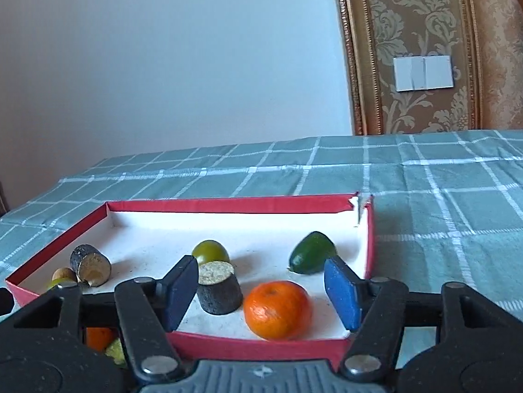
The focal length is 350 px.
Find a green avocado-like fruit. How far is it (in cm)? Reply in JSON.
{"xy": [307, 259], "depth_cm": 27.2}
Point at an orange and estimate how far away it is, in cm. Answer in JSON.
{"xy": [277, 309], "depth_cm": 20.5}
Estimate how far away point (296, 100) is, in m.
0.896
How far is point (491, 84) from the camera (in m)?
0.865
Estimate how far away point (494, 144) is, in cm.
49.0
